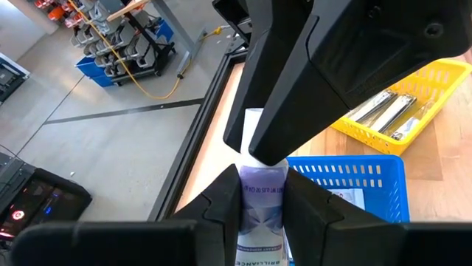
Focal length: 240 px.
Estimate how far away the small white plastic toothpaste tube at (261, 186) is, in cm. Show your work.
Real span ≈ 1.6 cm
Endpoints: (241, 186), (283, 186)
Apparent span = 283 − 241 = 42 px
Distance = focal length × real span ÷ apparent span = 240 × 1.6 ÷ 42 = 9.1 cm
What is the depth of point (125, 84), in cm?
320.3
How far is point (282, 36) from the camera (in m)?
0.10
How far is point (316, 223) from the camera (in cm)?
6.4
